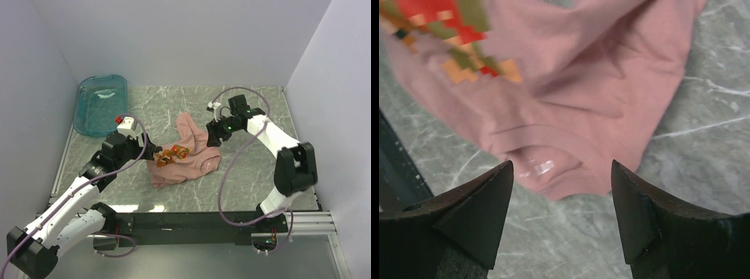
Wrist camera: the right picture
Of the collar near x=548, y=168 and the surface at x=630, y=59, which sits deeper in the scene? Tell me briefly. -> The collar near x=548, y=168, by depth.
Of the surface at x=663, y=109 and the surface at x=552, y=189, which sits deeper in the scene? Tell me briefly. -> The surface at x=552, y=189, by depth.
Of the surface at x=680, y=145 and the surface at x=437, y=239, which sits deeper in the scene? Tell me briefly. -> The surface at x=680, y=145, by depth.
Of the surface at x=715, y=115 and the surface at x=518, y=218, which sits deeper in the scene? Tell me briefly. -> The surface at x=518, y=218, by depth.
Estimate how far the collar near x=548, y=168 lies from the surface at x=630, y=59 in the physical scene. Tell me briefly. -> I'd say 13.9 centimeters.
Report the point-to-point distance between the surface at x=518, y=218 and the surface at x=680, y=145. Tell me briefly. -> Somewhere around 21.8 centimeters.
